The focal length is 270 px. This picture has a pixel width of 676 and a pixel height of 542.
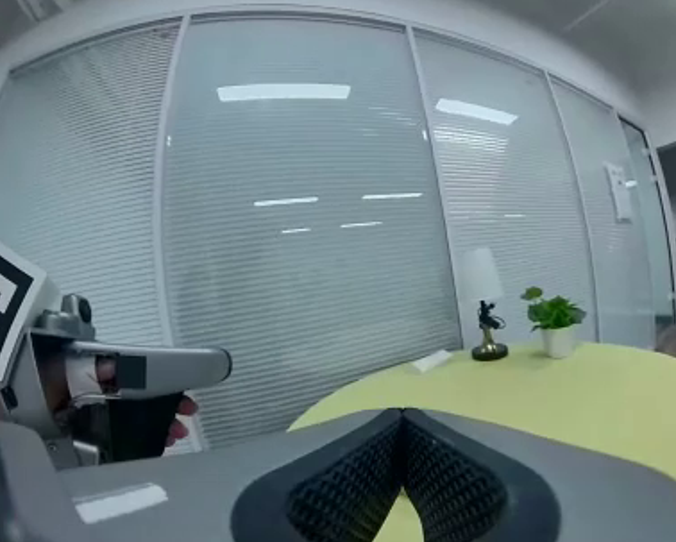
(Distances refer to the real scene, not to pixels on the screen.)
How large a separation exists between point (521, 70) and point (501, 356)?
1.807 meters

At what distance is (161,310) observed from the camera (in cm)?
88.1

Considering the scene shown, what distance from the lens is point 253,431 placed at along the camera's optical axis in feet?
2.957

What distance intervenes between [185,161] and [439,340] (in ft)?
3.903

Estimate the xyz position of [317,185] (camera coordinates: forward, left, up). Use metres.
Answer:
(0.996, 0.083, 0.318)

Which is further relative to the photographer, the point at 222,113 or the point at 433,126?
the point at 433,126

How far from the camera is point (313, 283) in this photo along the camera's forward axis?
972 millimetres

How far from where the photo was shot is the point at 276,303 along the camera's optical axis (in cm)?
94.8

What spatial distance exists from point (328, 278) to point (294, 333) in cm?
22.8

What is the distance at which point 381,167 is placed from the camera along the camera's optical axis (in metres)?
1.040

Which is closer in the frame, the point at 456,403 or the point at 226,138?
the point at 456,403

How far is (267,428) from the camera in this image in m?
0.909

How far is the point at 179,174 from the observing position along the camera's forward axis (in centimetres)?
92.1

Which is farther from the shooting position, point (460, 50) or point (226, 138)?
point (460, 50)

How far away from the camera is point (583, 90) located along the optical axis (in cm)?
134.3

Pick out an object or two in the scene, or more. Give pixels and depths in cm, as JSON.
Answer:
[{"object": "table", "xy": [639, 410], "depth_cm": 25.8}]

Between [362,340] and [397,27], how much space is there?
155.0cm

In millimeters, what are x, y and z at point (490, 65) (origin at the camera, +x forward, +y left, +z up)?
(1201, -845, 1254)
